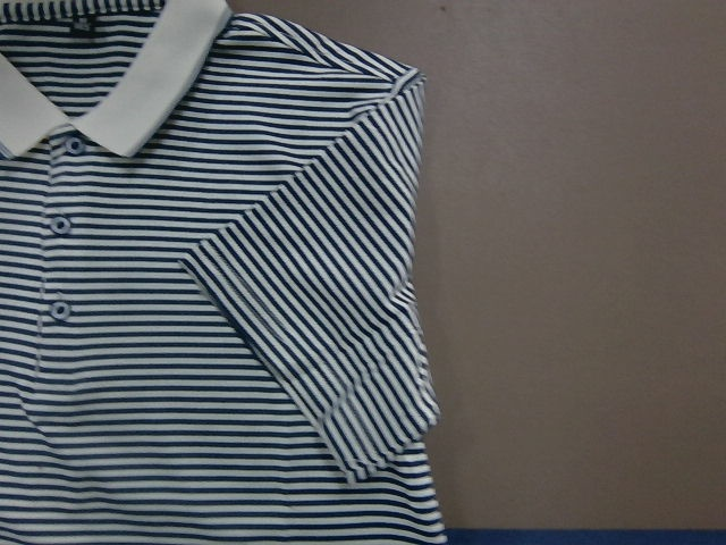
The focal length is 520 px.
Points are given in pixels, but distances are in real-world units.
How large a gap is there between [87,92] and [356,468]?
0.904ft

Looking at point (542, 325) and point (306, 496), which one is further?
point (542, 325)

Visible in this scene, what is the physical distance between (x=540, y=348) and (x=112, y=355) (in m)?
0.247

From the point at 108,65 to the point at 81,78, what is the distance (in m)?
0.019

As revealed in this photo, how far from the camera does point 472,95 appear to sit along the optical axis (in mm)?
329

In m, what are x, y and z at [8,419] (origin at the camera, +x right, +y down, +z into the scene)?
(-0.198, 0.083, 0.290)

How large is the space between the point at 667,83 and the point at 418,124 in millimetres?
163

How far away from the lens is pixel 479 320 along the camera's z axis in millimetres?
311

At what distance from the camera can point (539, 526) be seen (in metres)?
0.298

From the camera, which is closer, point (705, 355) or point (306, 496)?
point (306, 496)

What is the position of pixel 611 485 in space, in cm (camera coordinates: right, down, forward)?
(14.3, 12.4, 30.2)

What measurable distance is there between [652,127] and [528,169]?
3.35 inches

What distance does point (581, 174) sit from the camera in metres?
0.324

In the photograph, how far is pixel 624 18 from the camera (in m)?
0.337

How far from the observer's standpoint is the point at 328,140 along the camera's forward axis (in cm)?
32.2

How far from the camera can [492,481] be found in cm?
30.0

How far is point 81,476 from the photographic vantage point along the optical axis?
286mm

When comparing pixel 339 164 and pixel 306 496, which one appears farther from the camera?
pixel 339 164

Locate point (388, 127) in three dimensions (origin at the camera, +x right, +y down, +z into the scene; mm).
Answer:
(14, -85, 311)

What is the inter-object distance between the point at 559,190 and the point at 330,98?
0.152m

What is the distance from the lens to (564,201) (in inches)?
12.67
